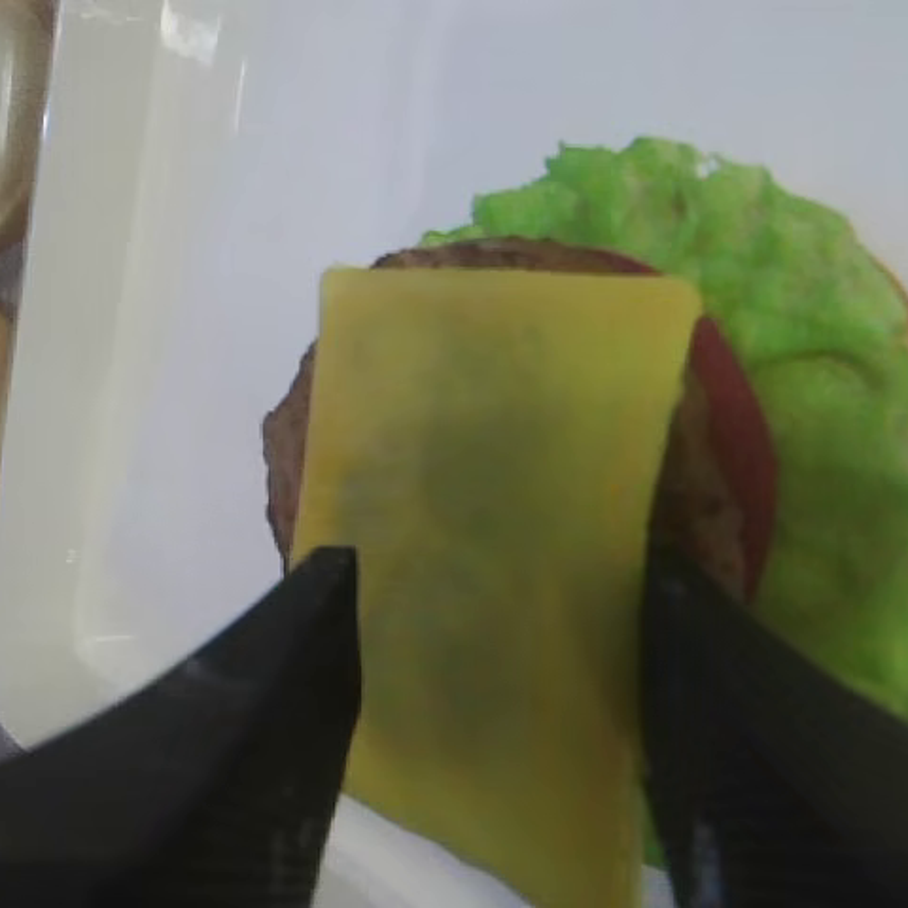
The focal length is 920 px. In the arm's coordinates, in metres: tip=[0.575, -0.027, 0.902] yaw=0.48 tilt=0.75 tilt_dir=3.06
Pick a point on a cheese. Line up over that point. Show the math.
Cheese: pixel (479, 568)
Spot straight below the gripper: (512, 609)
Offset right in the picture ≈ -0.005 m
Offset up in the picture ≈ 0.006 m
Picture right, in the arm's axes = (cos(yaw), sin(yaw)) = (cos(0.48), sin(0.48)) = (0.887, 0.462)
Picture up, in the arm's axes = (-sin(yaw), cos(yaw)) = (-0.462, 0.887)
Move = offset right × picture right + offset up × picture up = -0.005 × (0.887, 0.462) + 0.006 × (-0.462, 0.887) = (-0.007, 0.003) m
New position = tip + move = (0.575, -0.027) + (-0.007, 0.003) = (0.568, -0.024) m
Length of the move = √((-0.007)² + 0.003²) = 0.008 m
Lined up before moving (within 0.02 m)? 0.008 < 0.02, so yes
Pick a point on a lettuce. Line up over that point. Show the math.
Lettuce: pixel (814, 454)
Spot straight below the gripper: (512, 609)
Offset right in the picture ≈ 0.029 m
Offset up in the picture ≈ 0.021 m
Picture right, in the arm's axes = (cos(yaw), sin(yaw)) = (cos(0.48), sin(0.48)) = (0.887, 0.462)
Picture up, in the arm's axes = (-sin(yaw), cos(yaw)) = (-0.462, 0.887)
Move = offset right × picture right + offset up × picture up = 0.029 × (0.887, 0.462) + 0.021 × (-0.462, 0.887) = (0.016, 0.032) m
New position = tip + move = (0.575, -0.027) + (0.016, 0.032) = (0.591, 0.005) m
Length of the move = √(0.016² + 0.032²) = 0.036 m
Lined up before moving (within 0.02 m)? 0.036 ≥ 0.02, so no
